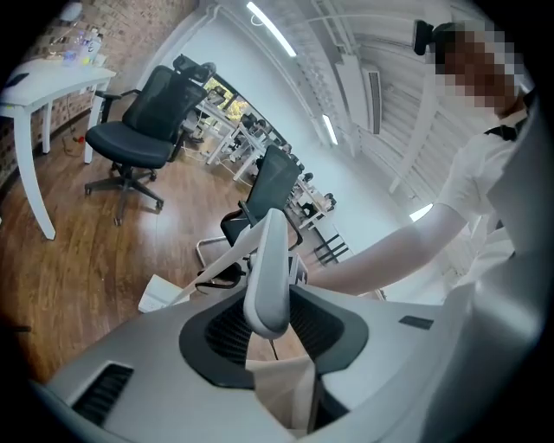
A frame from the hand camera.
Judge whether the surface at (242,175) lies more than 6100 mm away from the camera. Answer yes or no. No
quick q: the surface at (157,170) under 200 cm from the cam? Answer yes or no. Yes
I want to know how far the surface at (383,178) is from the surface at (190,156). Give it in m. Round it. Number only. 5.01
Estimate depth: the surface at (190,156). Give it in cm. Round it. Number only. 173
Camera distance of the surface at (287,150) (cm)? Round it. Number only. 261
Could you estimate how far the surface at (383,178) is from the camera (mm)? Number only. 3299
